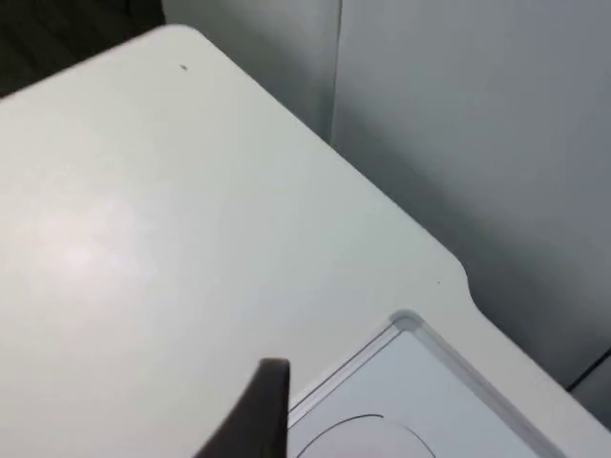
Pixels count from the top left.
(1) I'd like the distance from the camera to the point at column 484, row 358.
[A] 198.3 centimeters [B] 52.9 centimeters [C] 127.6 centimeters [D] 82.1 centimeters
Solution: B
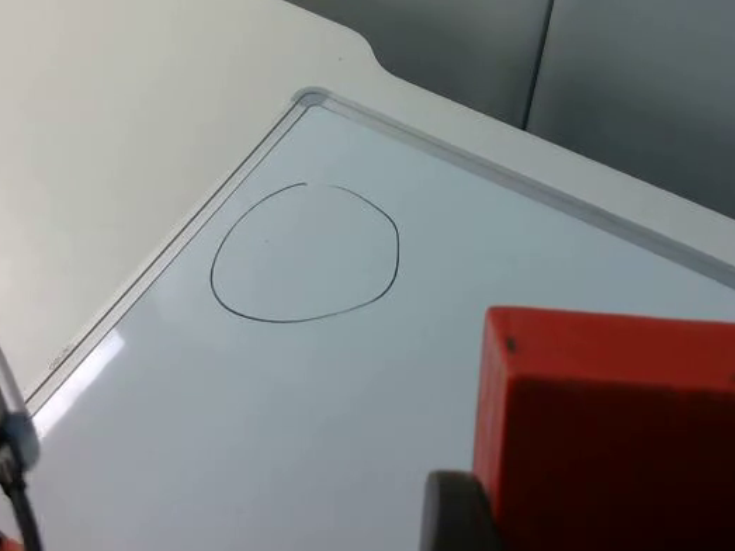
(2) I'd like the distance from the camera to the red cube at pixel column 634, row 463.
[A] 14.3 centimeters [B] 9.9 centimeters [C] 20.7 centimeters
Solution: B
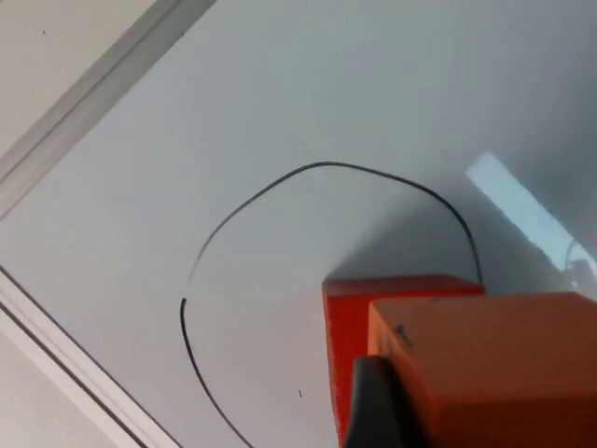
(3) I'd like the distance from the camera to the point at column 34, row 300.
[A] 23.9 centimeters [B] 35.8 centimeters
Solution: A
